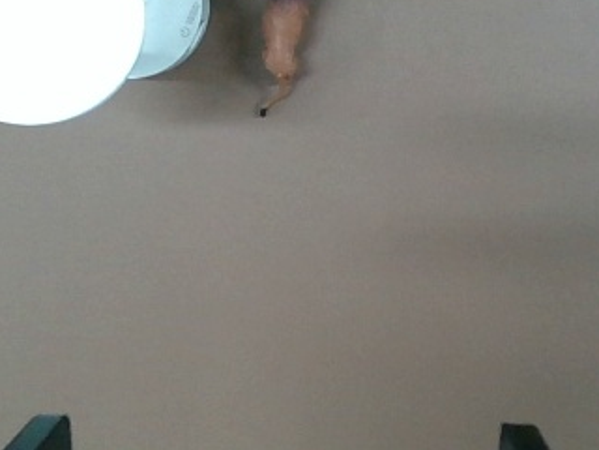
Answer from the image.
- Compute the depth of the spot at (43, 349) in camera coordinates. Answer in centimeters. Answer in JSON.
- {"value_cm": 66.5}
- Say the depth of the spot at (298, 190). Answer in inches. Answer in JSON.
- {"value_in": 24.4}
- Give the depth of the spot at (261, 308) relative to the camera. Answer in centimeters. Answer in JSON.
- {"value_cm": 64.8}
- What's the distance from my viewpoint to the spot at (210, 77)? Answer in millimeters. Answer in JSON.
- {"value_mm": 598}
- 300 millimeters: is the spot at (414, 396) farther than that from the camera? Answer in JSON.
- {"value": true}
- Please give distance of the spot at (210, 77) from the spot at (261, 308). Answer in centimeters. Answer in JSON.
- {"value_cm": 20.5}
